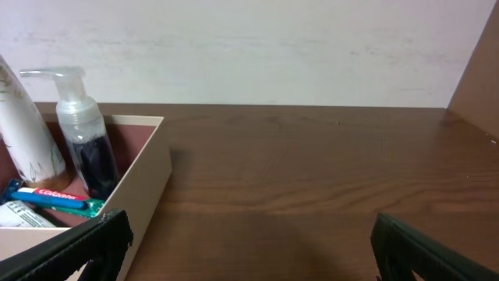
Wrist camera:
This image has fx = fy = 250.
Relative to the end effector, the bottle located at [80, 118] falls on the left.
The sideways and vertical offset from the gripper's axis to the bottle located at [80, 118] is 7.4 inches to the left and 1.0 inches down.
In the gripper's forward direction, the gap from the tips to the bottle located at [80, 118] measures 7.6 inches.
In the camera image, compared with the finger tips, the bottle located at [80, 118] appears higher.
